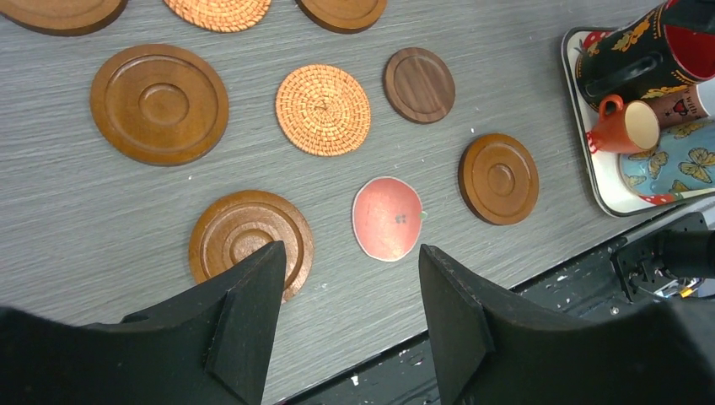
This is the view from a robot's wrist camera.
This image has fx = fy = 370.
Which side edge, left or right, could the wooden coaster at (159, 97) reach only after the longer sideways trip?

right

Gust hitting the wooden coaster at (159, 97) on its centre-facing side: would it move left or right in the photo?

left

